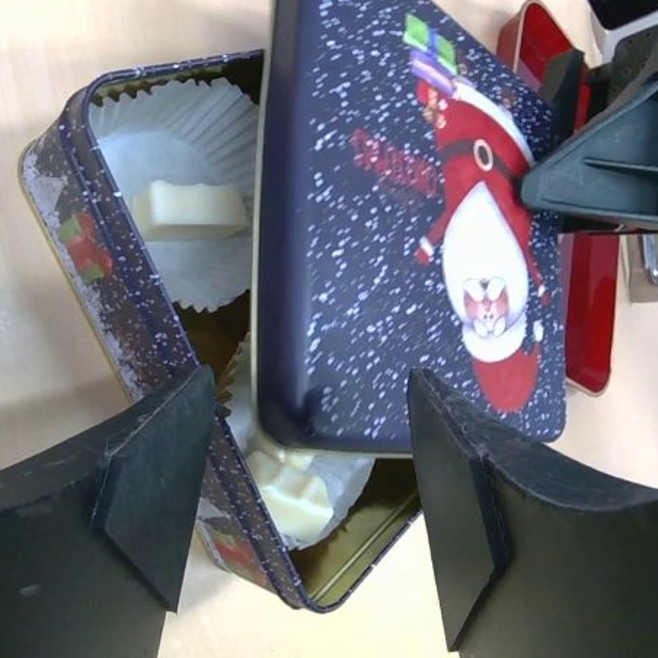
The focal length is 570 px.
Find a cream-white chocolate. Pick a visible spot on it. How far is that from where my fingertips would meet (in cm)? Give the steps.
Where the fingertips would meet: pixel (310, 379), depth ≈ 14.9 cm
Cream-white chocolate: pixel (169, 213), depth ≈ 18.0 cm
Forward = object depth - fingertip depth = 18.0 - 14.9 = 3.1 cm
Right of the fingertips ≈ -4.6 cm
Down from the fingertips ≈ -4.9 cm
Distance = sqrt(forward^2 + right^2 + down^2) = sqrt(3.1^2 + (-4.6)^2 + (-4.9)^2) = 7.4 cm
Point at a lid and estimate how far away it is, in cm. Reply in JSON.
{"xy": [405, 261], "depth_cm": 18.9}
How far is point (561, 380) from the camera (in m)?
0.258
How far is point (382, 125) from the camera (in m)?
0.187
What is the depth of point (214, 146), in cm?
19.6
